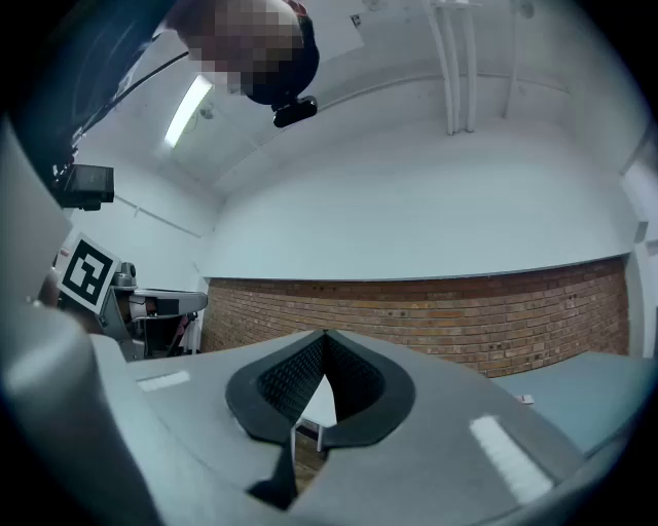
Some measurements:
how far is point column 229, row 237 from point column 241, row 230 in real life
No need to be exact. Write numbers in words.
thirty centimetres

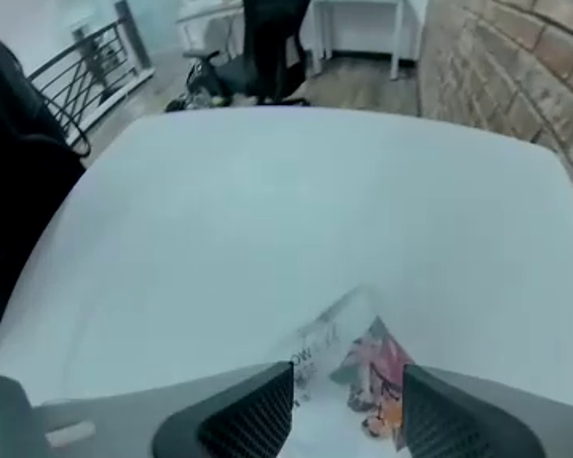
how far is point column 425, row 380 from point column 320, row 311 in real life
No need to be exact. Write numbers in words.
seven centimetres

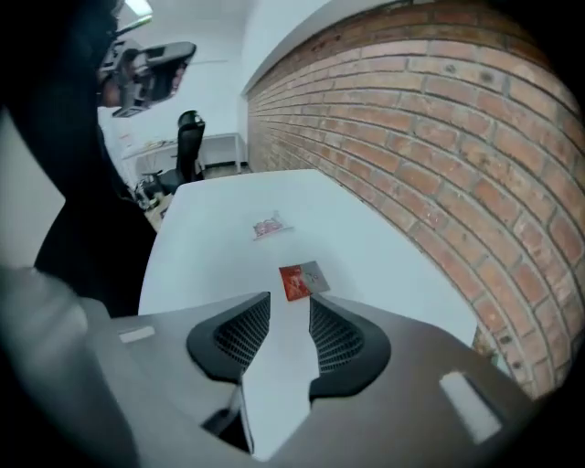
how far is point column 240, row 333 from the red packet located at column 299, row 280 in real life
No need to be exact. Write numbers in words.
fourteen centimetres

